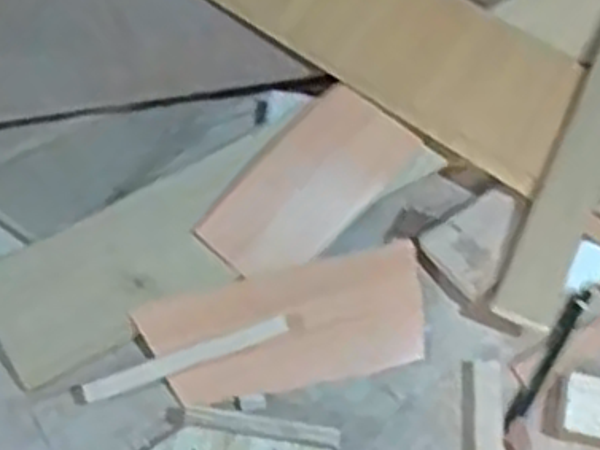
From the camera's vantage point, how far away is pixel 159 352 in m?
0.673

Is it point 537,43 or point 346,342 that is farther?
point 537,43

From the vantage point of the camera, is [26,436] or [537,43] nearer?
[26,436]

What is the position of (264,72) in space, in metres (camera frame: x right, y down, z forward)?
(-0.025, -0.110, 0.761)

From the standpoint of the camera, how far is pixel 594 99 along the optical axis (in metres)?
0.754

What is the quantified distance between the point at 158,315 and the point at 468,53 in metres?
0.291

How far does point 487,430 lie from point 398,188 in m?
0.183

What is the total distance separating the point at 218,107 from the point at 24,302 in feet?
0.657

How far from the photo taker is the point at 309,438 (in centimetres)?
64.6

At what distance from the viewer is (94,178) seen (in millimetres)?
740

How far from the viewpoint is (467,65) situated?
758 millimetres

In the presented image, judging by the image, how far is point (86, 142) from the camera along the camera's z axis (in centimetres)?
74.0

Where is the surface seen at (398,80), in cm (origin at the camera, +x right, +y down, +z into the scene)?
(7.1, -10.4, 75.8)

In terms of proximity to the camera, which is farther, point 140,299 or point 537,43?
point 537,43

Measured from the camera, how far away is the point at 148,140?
74.8 centimetres

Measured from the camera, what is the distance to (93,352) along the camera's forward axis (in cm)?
67.7

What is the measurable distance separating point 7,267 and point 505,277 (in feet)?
1.091

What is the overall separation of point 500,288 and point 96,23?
1.096 ft

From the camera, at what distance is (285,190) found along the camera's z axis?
2.348 ft

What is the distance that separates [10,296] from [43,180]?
0.096 meters

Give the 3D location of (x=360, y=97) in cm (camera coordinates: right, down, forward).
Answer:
(4.2, -8.8, 73.0)
